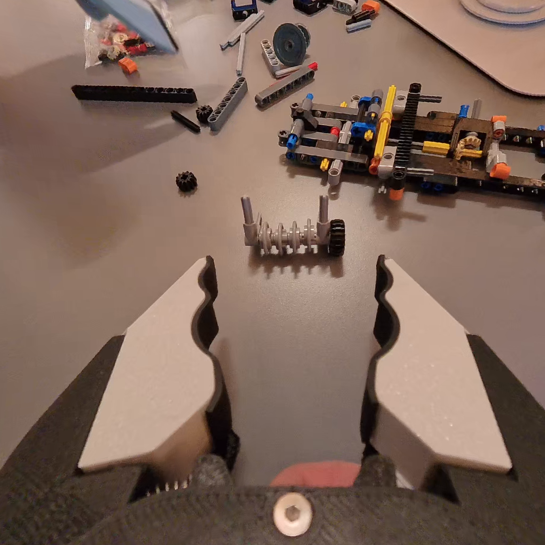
Figure out whether the spot at pixel (x=485, y=8) or the spot at pixel (x=77, y=277) is nearer the camera. Reply in plain English. Should be the spot at pixel (x=77, y=277).
Need depth of the counter seen at (x=76, y=236) from the camera. [inches] Reply in plain English. About 8.7 inches from the camera.
Which of the spot at pixel (x=193, y=392) and the spot at pixel (x=373, y=499) is the camera farther from? Reply in plain English. The spot at pixel (x=193, y=392) lies farther out.
camera distance: the spot at pixel (x=227, y=242) less than the spot at pixel (x=386, y=317)? no
If I'm looking through this camera, how far away is the spot at pixel (x=46, y=52) (inches)? Reply in plain English. Approximately 13.2 inches.
what is distance between the spot at pixel (x=485, y=8) and the counter seen at (x=76, y=236)
[inches] Reply in plain English. They're about 14.8 inches apart.
What is the true 3D distance from the spot at pixel (x=227, y=242) to the spot at pixel (x=373, y=499) (inches)? Reply in plain English. ~6.8 inches
